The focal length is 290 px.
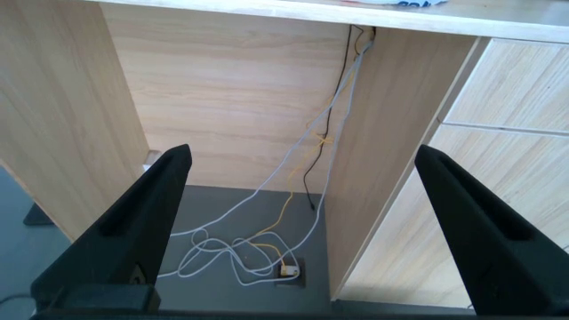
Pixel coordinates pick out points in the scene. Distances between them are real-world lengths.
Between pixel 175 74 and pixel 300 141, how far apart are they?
0.436 meters

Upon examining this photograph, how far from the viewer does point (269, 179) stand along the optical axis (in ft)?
3.777

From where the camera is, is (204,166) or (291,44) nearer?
(291,44)

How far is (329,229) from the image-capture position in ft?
3.400

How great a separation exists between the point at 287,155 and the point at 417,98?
0.641 metres

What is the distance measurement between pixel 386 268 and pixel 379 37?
1.709 feet

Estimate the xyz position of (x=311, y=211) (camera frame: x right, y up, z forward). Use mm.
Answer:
(110, -168, 1138)

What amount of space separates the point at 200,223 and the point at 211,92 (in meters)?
0.485

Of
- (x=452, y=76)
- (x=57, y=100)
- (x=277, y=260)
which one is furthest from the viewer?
(x=277, y=260)

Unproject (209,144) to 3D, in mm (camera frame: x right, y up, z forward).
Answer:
(-256, 81, 1024)

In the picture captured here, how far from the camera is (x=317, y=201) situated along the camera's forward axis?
1.166m

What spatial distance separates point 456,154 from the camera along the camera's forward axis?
0.403 metres

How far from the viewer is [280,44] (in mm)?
747

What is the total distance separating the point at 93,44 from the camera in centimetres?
69.6

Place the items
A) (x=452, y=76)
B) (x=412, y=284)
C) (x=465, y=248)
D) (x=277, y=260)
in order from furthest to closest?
(x=277, y=260), (x=412, y=284), (x=452, y=76), (x=465, y=248)

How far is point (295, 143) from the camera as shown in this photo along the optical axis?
100.3cm

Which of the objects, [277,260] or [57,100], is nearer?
[57,100]

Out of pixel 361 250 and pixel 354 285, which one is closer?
pixel 361 250

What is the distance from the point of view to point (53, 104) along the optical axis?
1.978 ft

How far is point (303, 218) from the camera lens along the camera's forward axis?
3.663 feet

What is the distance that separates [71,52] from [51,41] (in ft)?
0.182

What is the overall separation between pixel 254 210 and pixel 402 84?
0.767 meters

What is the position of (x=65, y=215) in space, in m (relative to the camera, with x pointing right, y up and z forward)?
(-0.502, -0.109, 0.677)
